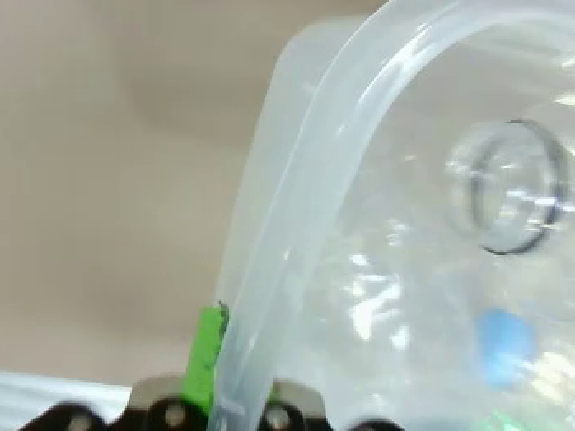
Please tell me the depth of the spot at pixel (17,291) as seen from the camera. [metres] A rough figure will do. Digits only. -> 0.32
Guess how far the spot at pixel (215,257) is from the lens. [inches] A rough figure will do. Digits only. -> 13
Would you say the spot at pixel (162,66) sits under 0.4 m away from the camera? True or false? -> True
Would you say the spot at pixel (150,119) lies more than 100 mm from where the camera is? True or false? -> True
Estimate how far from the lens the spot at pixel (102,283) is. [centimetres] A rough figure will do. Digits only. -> 33
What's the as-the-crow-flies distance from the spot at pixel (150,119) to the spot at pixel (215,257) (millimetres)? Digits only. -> 90
